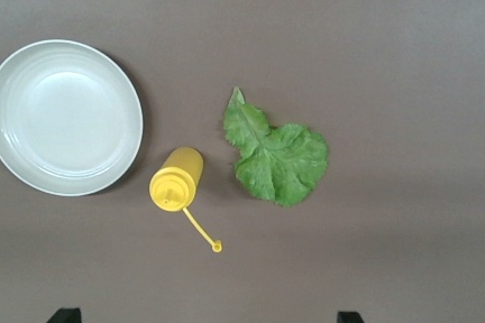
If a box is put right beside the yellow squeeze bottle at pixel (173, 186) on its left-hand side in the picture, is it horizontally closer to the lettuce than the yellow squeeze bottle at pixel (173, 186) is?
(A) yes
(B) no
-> B
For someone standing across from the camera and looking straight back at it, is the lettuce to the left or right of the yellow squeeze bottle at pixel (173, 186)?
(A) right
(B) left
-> B
